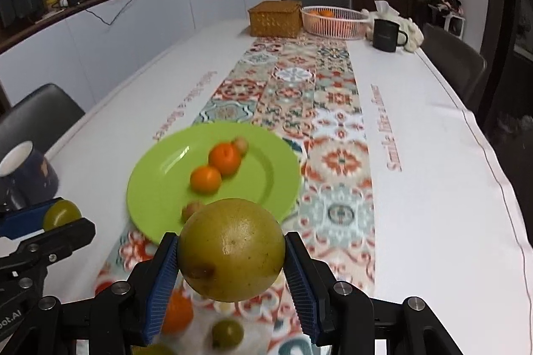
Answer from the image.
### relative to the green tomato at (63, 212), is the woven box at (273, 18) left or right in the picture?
right

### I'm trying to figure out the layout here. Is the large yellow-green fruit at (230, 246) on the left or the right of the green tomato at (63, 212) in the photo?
right

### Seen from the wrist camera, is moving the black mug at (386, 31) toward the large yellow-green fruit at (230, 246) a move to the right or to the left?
left

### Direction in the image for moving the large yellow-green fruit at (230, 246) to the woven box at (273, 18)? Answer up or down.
up

